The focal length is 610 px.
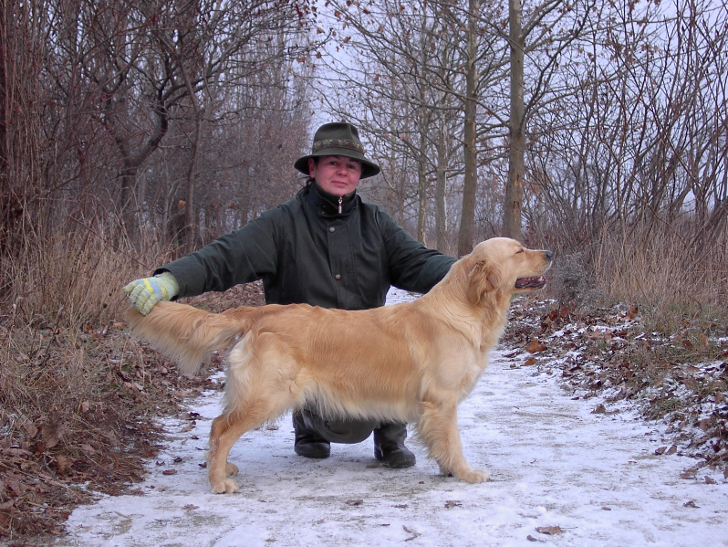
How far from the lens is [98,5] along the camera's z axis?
702 cm

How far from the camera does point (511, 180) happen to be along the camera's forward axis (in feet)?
35.0

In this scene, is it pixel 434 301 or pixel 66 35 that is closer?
pixel 434 301

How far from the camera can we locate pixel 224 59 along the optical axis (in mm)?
11648

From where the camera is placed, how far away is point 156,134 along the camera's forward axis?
1081 cm

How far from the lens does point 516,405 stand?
5156 millimetres

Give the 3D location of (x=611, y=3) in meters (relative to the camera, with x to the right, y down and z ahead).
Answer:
(3.50, -3.81, 8.63)

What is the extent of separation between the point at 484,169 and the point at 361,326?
70.4ft

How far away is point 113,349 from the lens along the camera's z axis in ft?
16.6

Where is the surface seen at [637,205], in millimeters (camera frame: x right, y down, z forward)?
(3734, -935, 8359)

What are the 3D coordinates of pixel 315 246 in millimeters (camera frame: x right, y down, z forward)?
(-342, -192, 4281)

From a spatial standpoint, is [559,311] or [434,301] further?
[559,311]

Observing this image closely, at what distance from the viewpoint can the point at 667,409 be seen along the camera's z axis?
14.1 feet

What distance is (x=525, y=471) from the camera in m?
3.51

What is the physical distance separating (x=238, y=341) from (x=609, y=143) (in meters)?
6.90

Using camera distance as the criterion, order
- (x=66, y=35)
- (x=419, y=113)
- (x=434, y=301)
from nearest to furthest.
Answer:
(x=434, y=301)
(x=66, y=35)
(x=419, y=113)

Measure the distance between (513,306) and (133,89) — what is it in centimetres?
868

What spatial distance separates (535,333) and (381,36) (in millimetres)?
7099

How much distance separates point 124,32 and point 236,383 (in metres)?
5.52

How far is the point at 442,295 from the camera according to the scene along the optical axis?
3.77m

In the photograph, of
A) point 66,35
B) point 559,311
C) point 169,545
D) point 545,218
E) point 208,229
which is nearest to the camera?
point 169,545

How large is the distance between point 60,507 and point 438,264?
2667mm

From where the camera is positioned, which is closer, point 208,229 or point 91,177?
point 91,177
